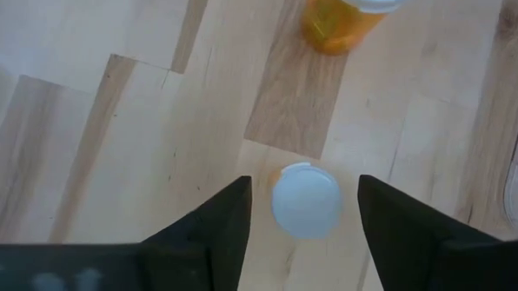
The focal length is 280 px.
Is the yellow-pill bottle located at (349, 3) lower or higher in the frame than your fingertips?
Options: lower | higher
higher
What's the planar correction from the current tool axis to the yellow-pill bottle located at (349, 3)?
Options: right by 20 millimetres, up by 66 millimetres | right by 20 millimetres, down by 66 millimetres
right by 20 millimetres, up by 66 millimetres
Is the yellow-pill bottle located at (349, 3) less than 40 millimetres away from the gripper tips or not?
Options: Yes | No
No
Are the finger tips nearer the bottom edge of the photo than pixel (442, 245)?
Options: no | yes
no
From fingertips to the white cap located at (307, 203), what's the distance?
15 millimetres
